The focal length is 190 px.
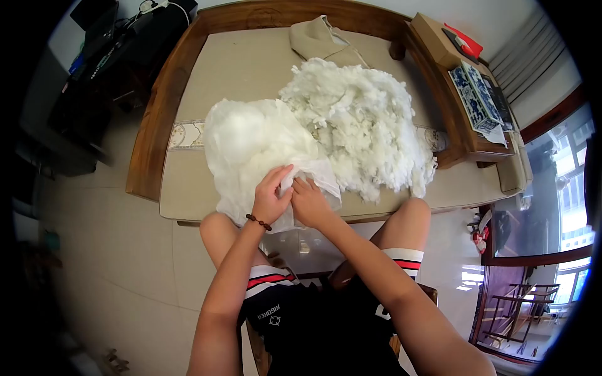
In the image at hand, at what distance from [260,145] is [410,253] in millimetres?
509

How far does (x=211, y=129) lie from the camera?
473 mm

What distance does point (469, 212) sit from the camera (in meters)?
1.132

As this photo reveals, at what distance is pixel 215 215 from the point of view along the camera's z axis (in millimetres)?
450

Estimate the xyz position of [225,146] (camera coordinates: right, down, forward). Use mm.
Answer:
(-210, -98, 470)

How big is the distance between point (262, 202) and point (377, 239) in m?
0.381

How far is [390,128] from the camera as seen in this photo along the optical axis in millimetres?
476

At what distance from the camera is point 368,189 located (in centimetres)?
53.8

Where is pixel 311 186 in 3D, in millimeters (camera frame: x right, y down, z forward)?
(15, 9, 528)

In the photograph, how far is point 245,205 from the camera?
0.517 meters

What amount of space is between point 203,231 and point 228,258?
12.8 cm

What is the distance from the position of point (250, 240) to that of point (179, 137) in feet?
1.502

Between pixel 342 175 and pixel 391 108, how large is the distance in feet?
0.802

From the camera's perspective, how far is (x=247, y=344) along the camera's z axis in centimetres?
49.5

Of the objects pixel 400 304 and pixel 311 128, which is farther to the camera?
pixel 311 128

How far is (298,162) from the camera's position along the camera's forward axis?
46.6 cm

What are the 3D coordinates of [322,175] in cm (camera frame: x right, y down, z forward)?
(4.1, -2.0, 47.0)

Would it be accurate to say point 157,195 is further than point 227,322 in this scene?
Yes

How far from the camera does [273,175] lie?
0.441 meters

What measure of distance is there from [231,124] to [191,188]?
0.269m
